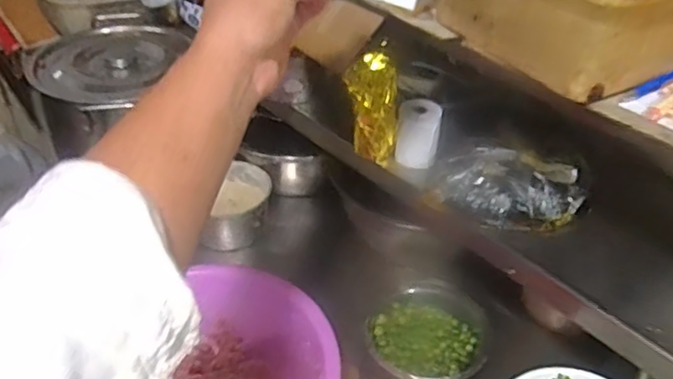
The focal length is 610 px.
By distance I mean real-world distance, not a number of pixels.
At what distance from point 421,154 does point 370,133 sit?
0.08 metres

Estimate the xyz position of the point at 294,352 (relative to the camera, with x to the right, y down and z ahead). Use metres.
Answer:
(-0.053, 0.219, 0.840)

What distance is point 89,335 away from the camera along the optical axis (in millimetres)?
286

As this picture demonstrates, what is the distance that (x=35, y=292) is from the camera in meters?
0.28

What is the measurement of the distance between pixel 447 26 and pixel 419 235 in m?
0.45

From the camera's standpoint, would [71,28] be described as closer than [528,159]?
No

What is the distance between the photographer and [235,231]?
3.447 feet

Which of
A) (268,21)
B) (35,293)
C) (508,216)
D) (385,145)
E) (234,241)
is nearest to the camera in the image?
(35,293)

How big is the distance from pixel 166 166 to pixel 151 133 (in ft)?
0.07

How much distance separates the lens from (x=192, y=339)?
0.34 metres

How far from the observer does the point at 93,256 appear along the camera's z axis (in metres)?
0.30

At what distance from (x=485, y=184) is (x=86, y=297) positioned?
1.840ft

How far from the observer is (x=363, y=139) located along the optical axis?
847 mm

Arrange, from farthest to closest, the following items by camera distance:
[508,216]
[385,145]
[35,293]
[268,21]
[385,145] > [508,216] > [268,21] > [35,293]

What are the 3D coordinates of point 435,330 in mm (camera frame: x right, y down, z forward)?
(149, 208, 902)

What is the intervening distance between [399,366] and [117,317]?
604 millimetres

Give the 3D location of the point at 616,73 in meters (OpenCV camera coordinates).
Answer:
(0.245, -0.101, 0.508)

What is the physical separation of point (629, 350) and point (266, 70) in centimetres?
61.7

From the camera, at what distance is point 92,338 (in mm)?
286

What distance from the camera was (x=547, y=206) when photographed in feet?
2.48

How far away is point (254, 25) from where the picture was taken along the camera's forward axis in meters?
0.39

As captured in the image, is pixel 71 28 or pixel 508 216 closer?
pixel 508 216

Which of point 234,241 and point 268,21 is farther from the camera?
point 234,241
